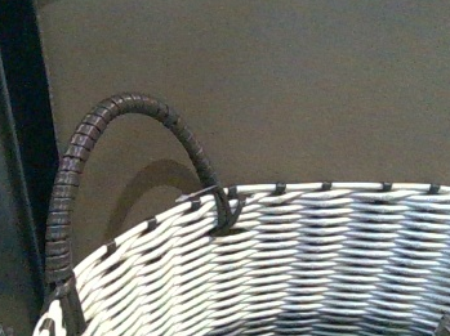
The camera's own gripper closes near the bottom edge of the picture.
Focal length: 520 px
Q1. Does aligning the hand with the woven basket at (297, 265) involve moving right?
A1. yes

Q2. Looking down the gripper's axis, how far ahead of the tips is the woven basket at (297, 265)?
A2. 24.3 cm

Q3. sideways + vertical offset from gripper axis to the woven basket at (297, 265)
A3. right 8.9 cm / down 15.5 cm

